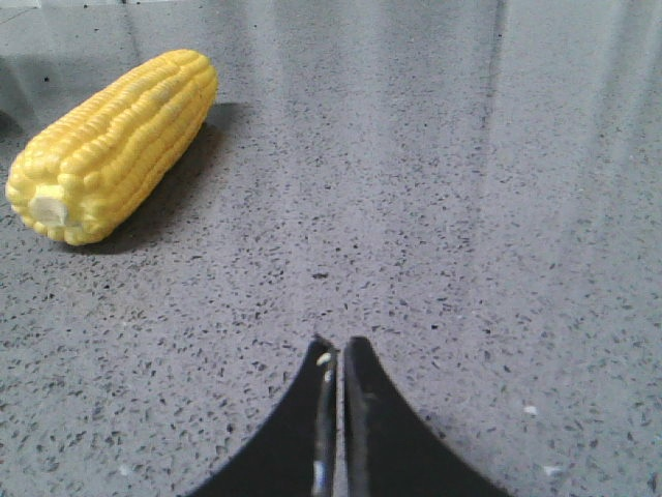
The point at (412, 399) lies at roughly 15.2 centimetres from the camera.
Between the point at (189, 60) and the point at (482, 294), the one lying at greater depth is the point at (189, 60).
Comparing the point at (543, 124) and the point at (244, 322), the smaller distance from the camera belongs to the point at (244, 322).
